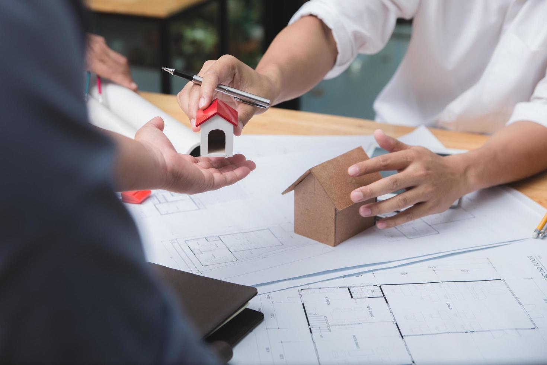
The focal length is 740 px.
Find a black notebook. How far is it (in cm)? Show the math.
Position in the image: (213, 304)
Opposite edges: (148, 263), (252, 329)
Apparent span = √((252 − 148)² + (329 − 263)²) = 123 px
Physical span ≈ 12.5 cm
Depth = focal length × physical span / apparent span = 740 × 12.5 / 123 = 75.2 cm
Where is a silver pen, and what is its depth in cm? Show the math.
Position in the image: (224, 89)
Opposite edges: (162, 67), (268, 105)
Apparent span = √((268 − 162)² + (105 − 67)²) = 113 px
Physical span ≈ 14.1 cm
Depth = focal length × physical span / apparent span = 740 × 14.1 / 113 = 92.3 cm
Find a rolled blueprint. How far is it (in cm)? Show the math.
Position in the image: (144, 114)
Opposite edges: (94, 85), (198, 146)
Apparent span = √((198 − 94)² + (146 − 85)²) = 121 px
Physical span ≈ 18.7 cm
Depth = focal length × physical span / apparent span = 740 × 18.7 / 121 = 114.4 cm
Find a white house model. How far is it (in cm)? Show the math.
Position in the image: (217, 129)
Opposite edges: (216, 156), (217, 99)
Apparent span = √((217 − 216)² + (156 − 99)²) = 57 px
Physical span ≈ 6.8 cm
Depth = focal length × physical span / apparent span = 740 × 6.8 / 57 = 88.3 cm
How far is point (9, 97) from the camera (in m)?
0.504
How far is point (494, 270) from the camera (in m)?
0.863
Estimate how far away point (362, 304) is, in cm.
80.3
